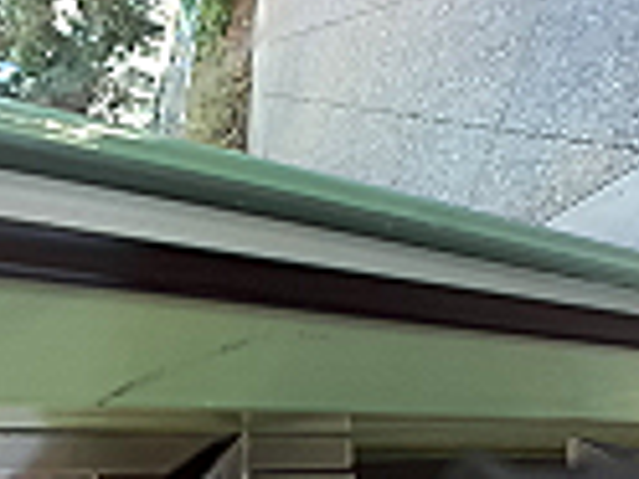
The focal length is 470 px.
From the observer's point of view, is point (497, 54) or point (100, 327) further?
point (497, 54)

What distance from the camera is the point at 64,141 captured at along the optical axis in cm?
14.1

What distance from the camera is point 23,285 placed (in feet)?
0.427

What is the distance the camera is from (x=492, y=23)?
140.4 centimetres

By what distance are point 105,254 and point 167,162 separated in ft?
0.110

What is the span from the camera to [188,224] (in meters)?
0.145

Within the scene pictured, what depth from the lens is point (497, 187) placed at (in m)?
1.277

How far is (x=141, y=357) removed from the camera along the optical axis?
0.139m

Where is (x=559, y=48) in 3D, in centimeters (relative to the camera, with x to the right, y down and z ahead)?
(61.8, -49.3, 116.7)

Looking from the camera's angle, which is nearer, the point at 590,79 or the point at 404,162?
the point at 590,79

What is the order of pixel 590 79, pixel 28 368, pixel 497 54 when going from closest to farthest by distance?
pixel 28 368 → pixel 590 79 → pixel 497 54

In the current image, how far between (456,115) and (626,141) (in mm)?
588

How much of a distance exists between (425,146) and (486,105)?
269mm

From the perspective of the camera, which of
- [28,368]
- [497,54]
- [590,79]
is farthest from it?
[497,54]

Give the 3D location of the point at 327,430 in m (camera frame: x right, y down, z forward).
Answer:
(0.003, 0.066, 0.162)

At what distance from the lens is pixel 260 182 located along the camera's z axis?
0.495ft

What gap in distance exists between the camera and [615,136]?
992 millimetres

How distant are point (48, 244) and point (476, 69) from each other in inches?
59.70

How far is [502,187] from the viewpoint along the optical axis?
1261 millimetres

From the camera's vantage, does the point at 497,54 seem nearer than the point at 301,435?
No

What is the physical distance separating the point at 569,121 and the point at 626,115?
0.142 m

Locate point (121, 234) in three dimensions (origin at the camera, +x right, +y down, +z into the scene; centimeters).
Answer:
(-5.6, -0.1, 13.6)

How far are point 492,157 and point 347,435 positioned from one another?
1.285 meters
